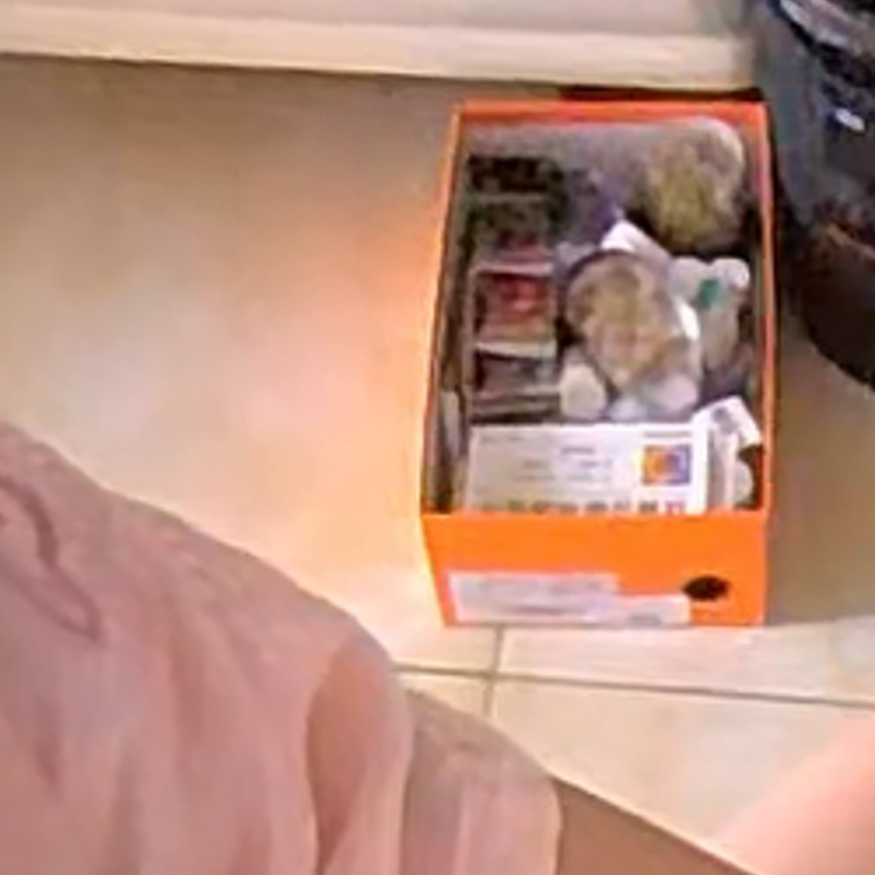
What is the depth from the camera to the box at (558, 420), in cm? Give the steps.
Edge pixels: (598, 94), (598, 627)
Real span across the view ≈ 29.6 cm
Apparent span = 627 − 94 = 533 px
Focal length ≈ 2150 px
Distance from the camera = focal length × real span ÷ apparent span = 2150 × 29.6 ÷ 533 = 119.4 cm
